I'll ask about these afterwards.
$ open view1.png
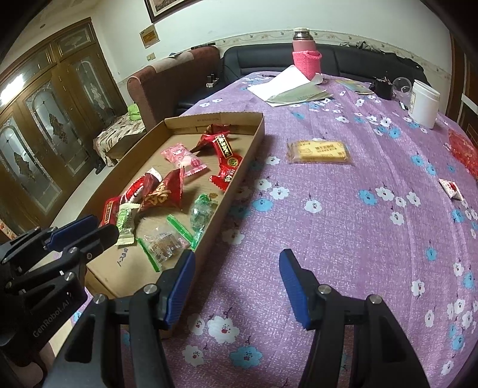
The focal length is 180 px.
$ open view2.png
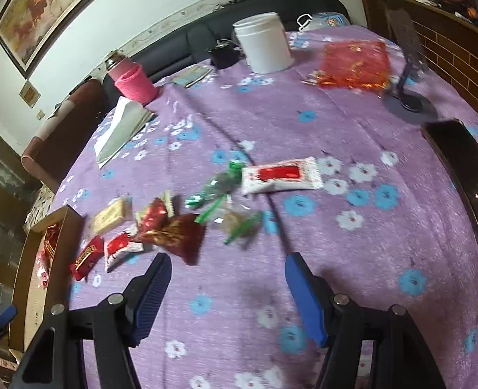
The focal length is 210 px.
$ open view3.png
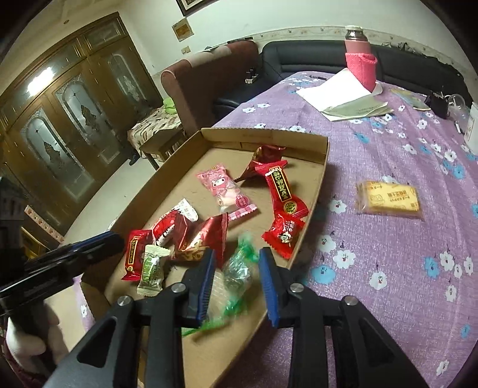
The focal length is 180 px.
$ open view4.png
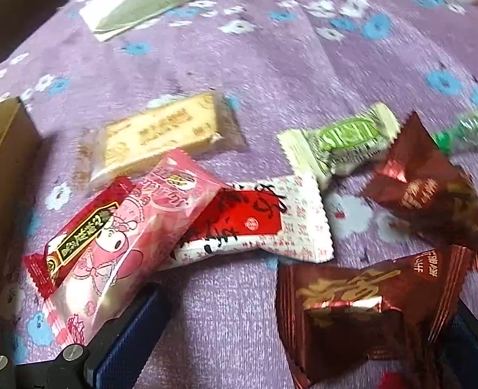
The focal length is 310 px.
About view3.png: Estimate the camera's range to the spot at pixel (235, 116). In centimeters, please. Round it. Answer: 35
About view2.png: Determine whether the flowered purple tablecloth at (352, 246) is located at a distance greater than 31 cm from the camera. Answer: No
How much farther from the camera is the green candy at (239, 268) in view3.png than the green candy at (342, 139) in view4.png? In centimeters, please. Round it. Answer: 2
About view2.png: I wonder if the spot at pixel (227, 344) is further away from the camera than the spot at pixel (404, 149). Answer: No
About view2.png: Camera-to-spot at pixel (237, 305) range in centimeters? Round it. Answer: 15
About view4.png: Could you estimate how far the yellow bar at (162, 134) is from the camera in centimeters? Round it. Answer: 16
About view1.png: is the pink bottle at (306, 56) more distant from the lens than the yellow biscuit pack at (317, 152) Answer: Yes
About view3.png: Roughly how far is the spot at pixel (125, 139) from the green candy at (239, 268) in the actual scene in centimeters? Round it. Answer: 316
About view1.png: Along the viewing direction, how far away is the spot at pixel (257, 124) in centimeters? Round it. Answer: 26
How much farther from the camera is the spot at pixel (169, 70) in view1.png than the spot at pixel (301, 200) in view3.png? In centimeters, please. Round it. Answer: 84
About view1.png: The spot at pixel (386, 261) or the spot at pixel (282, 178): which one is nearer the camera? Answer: spot at pixel (386, 261)
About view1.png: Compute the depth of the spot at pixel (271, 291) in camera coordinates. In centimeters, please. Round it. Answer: 14
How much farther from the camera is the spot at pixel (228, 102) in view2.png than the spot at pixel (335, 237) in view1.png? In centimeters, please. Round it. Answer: 17
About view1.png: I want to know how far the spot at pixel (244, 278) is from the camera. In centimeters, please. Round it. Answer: 15
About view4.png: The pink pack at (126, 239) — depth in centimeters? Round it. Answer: 10
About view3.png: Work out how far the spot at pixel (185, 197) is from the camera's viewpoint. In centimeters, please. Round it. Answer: 24
